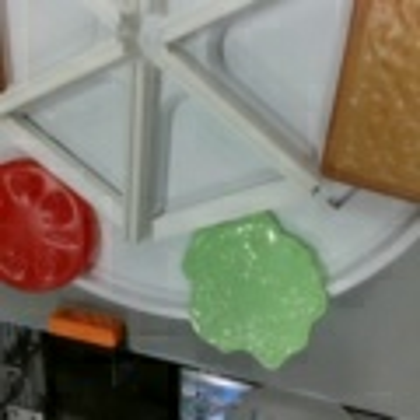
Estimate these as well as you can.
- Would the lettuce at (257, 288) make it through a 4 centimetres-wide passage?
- no
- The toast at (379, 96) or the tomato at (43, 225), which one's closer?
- the toast
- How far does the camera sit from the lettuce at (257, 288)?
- roughly 246 millimetres
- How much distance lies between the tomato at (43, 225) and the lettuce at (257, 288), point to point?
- roughly 113 millimetres
